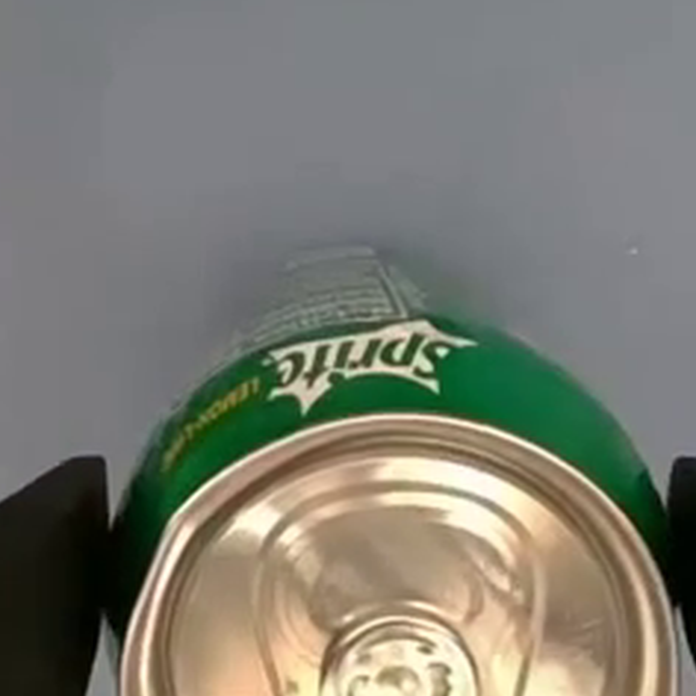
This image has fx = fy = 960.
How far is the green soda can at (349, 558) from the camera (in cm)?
9.3
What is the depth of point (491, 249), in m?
0.195
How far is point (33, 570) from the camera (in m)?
0.079
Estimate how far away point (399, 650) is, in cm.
8.9
